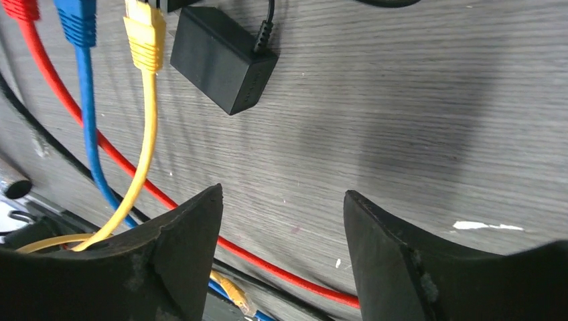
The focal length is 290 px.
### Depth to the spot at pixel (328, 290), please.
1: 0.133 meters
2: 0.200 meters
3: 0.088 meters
2: 0.200 meters

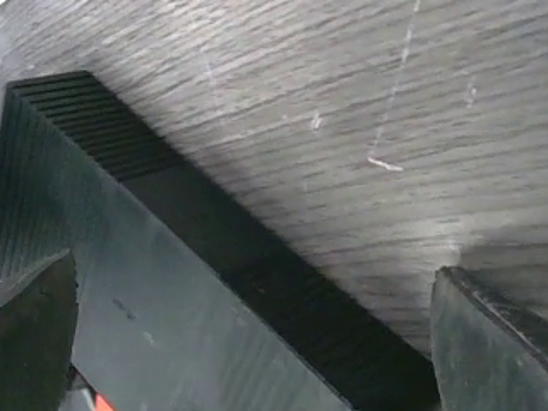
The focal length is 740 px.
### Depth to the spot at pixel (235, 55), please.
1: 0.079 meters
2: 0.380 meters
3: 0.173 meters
3: 0.173 meters

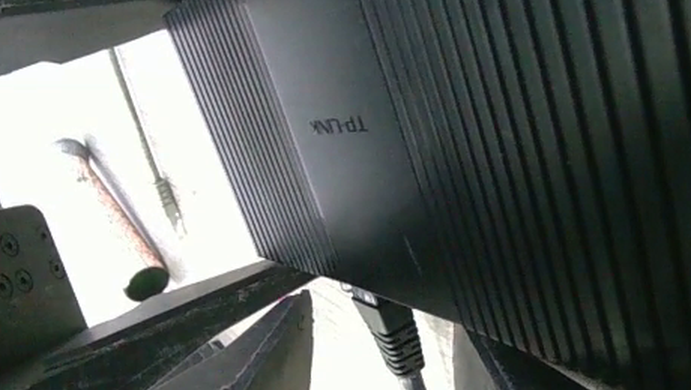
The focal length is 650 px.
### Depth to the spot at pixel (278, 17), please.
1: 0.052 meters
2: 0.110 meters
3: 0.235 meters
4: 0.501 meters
2: 0.110 meters

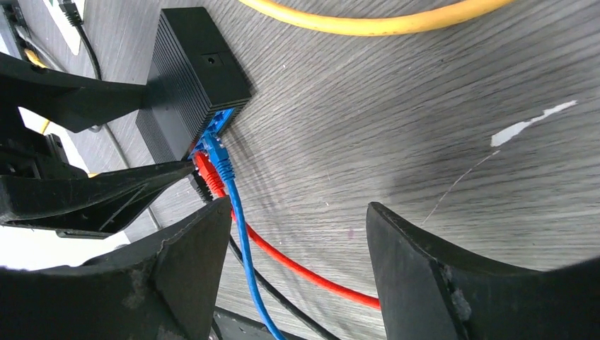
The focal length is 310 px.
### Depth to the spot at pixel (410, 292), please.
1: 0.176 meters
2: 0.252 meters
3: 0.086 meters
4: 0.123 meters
3: 0.086 meters

